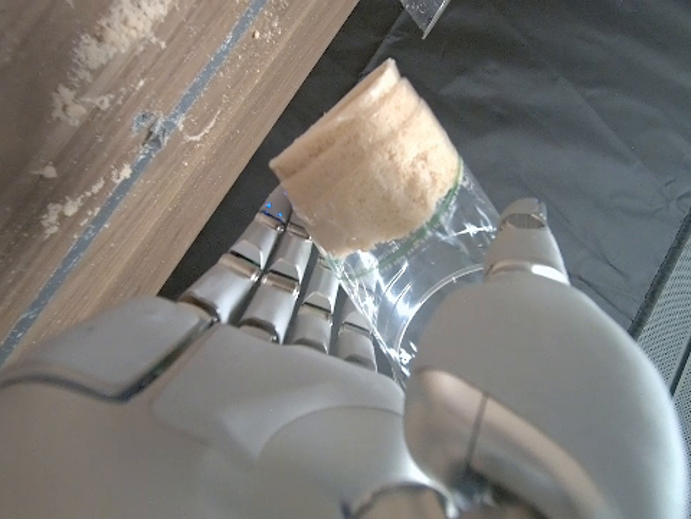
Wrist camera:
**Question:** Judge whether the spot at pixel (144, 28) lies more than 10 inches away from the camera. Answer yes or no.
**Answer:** No

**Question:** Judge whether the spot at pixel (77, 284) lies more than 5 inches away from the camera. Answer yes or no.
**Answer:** Yes

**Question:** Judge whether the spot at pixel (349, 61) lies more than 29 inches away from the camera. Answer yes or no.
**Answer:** No

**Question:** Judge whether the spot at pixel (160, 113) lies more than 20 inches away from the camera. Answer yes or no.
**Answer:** No

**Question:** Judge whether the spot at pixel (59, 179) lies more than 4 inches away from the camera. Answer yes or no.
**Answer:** Yes

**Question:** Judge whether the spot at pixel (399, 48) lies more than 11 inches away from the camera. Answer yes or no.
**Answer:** Yes

